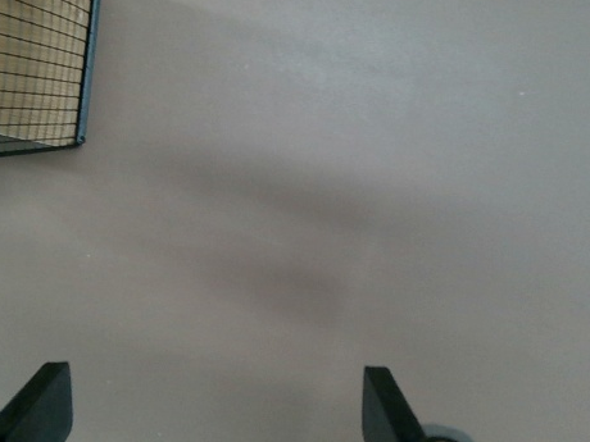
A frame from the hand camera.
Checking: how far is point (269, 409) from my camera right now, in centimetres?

I'd say 51 cm.

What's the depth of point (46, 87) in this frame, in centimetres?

Depth: 43 cm.

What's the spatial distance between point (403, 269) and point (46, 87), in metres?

It comes to 0.37 m.

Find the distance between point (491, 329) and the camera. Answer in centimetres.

The camera is 47 cm from point (491, 329).

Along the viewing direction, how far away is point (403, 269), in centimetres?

It's about 47 cm away.

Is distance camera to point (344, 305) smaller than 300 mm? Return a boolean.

False

